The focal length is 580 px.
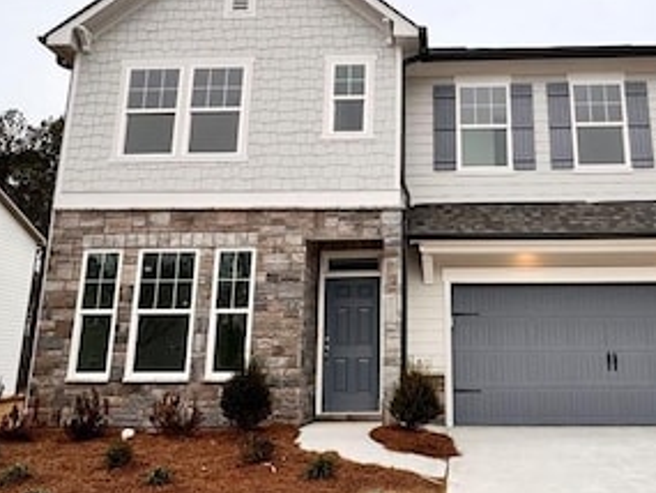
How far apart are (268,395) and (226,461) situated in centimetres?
154

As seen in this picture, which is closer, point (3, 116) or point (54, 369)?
point (54, 369)

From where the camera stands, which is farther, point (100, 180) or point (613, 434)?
point (100, 180)

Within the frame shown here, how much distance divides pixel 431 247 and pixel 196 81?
5.24 m

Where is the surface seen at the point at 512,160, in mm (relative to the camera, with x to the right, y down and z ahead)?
(3577, -1666, 10505)

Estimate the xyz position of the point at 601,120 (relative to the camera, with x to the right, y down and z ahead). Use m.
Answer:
(5.32, -2.44, 10.26)

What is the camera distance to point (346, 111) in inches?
405

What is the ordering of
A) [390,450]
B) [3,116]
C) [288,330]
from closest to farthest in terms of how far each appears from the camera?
[390,450] < [288,330] < [3,116]

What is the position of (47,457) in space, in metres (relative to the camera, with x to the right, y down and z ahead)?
(-3.42, 2.65, 8.23)

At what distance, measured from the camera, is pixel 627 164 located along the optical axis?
9.98 meters

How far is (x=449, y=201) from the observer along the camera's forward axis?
418 inches

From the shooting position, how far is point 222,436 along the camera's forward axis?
29.6 ft

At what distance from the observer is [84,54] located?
11.4 m

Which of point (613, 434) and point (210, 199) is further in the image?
point (210, 199)

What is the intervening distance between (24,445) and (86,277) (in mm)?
2744

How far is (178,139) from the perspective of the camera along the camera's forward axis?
10.8 m

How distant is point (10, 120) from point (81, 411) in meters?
25.4

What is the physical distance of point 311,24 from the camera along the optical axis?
10707mm

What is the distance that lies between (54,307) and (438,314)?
639cm

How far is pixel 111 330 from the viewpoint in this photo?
10378mm

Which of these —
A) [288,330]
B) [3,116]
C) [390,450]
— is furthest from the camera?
[3,116]

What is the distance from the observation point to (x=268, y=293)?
9.85 meters

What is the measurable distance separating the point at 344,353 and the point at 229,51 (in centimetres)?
586
